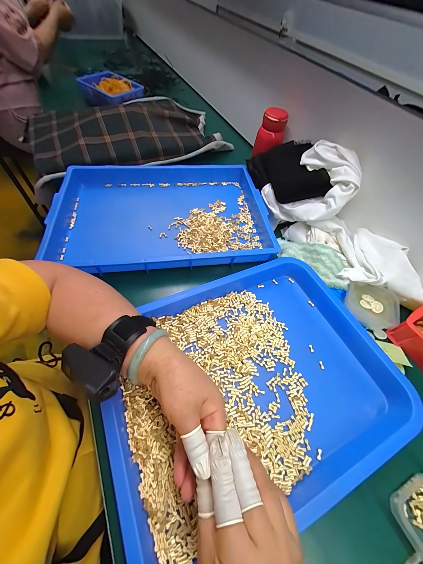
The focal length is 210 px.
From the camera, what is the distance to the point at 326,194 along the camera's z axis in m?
0.410

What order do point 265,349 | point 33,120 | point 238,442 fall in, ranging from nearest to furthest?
1. point 238,442
2. point 265,349
3. point 33,120

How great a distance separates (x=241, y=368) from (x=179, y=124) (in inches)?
26.68

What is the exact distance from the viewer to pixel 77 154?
0.495 m

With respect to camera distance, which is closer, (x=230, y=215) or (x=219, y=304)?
(x=219, y=304)

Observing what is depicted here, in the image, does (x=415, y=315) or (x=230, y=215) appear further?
(x=230, y=215)

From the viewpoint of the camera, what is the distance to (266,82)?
101.2cm

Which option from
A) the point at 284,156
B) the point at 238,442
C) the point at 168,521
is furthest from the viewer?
the point at 284,156

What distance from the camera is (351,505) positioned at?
26.6cm

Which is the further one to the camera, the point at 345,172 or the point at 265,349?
the point at 345,172

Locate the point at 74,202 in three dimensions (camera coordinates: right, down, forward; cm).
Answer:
(-30.4, -17.5, 47.2)

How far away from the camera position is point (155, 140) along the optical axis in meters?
0.557

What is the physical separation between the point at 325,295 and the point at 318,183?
0.211 m

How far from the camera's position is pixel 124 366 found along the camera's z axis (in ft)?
0.775

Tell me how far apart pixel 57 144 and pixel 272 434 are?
2.423 ft

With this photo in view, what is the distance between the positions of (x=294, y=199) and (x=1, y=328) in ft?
1.600

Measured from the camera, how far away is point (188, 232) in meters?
0.450

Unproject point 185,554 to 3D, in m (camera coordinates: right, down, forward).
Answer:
(-0.026, 0.273, 0.214)

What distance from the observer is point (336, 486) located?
0.230 meters

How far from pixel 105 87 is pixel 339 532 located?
1.158 meters

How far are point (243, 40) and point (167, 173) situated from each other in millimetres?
754

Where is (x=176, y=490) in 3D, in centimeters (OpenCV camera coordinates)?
(-3.8, 23.2, 23.8)

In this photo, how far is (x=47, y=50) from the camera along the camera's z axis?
71.7 cm
